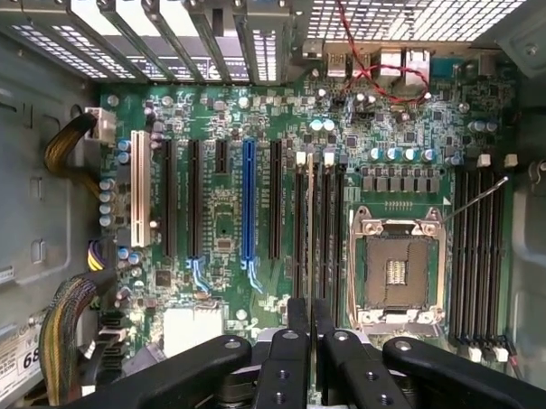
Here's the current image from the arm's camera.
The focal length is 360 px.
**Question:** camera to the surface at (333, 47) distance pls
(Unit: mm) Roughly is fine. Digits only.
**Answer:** 243

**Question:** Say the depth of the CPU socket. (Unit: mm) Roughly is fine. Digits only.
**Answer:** 274

